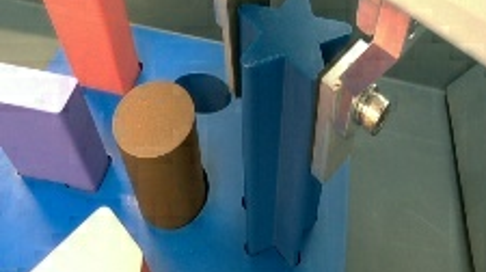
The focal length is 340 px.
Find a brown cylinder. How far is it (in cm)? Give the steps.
Pixel: (154, 124)
Edge pixels: (124, 161), (197, 150)
Apparent span = √((197 − 124)² + (161 − 150)²) = 74 px
Physical span ≈ 3.5 cm
Distance = focal length × physical span / apparent span = 340 × 3.5 / 74 = 16.1 cm
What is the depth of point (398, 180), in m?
0.29
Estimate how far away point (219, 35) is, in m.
0.35
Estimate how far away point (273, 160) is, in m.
0.14
